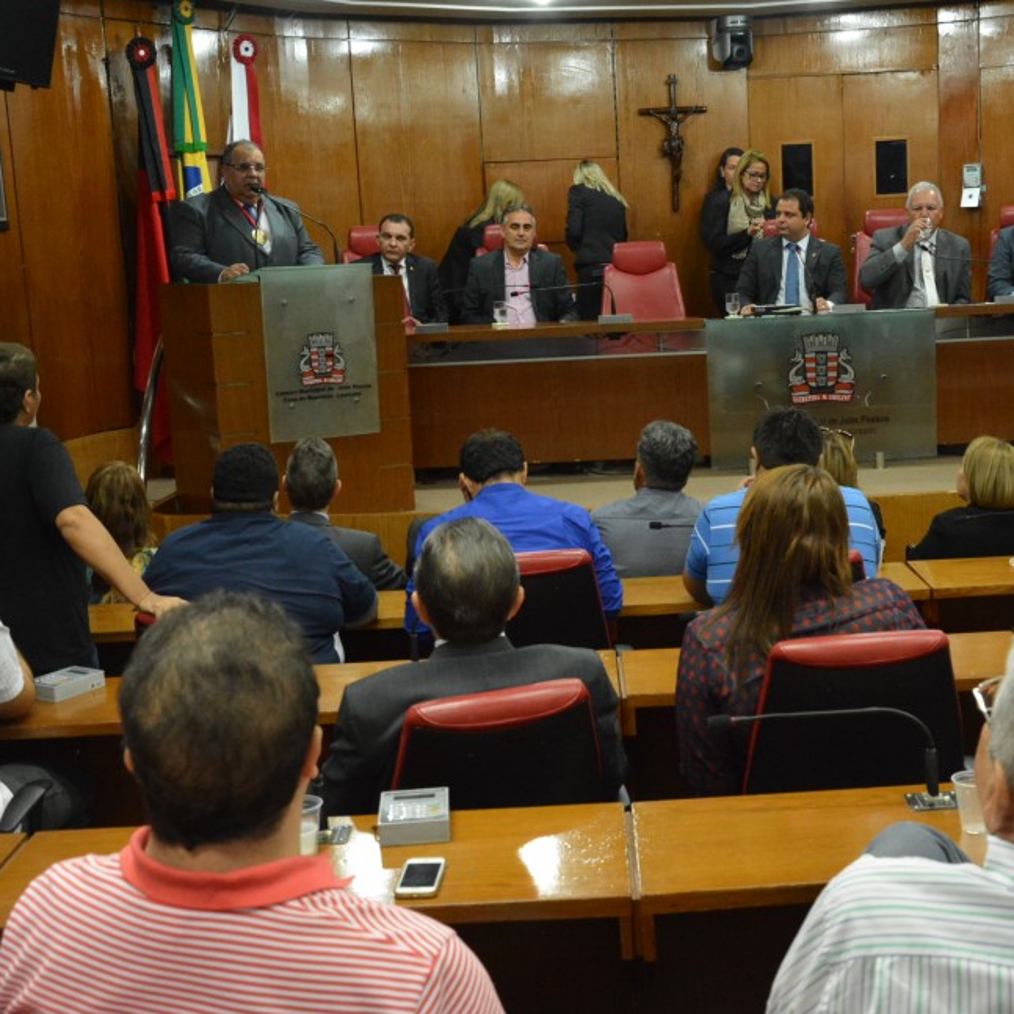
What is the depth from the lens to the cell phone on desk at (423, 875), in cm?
208.6
